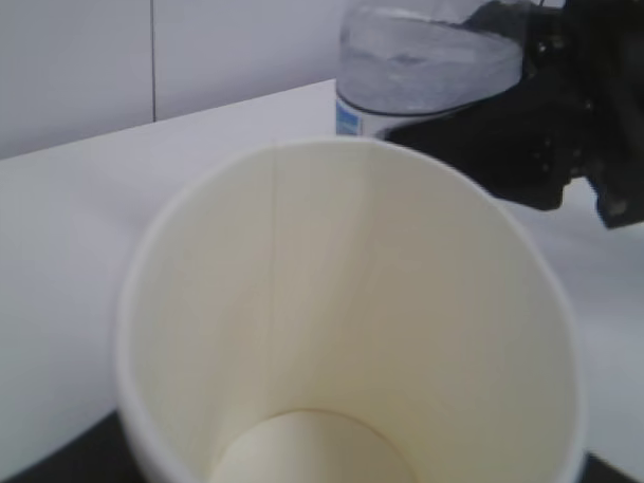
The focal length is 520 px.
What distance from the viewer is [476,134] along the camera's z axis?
19.2 centimetres

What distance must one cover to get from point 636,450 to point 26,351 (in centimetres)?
24.7

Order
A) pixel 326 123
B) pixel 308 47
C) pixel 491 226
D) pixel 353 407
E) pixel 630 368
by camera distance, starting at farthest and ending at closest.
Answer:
1. pixel 308 47
2. pixel 326 123
3. pixel 630 368
4. pixel 353 407
5. pixel 491 226

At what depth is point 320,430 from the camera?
5.93 inches

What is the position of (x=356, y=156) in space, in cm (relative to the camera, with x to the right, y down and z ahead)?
(0.7, -1.8, 11.0)

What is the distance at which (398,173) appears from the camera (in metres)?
0.109

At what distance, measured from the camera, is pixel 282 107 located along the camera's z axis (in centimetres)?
51.0

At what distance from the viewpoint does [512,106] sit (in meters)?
0.188

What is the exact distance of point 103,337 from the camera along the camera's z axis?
223mm

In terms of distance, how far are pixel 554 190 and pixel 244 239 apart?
0.138 m

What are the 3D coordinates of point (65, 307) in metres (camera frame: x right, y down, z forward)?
(-0.115, 0.029, 0.235)

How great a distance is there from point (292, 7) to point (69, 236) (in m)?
0.345

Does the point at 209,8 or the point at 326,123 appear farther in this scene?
the point at 326,123

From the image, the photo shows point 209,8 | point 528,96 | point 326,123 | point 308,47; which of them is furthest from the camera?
point 308,47

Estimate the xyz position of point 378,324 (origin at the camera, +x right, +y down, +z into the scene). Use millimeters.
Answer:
(14, 21, 132)

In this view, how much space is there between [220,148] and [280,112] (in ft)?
0.363

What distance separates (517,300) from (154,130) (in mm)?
380

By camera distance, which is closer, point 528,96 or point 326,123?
point 528,96

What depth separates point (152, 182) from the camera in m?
0.344

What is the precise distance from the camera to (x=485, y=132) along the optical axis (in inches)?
7.53

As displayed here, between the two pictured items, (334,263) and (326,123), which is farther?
(326,123)

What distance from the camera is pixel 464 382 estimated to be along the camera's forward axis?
0.101 meters

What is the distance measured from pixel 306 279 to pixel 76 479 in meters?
0.069
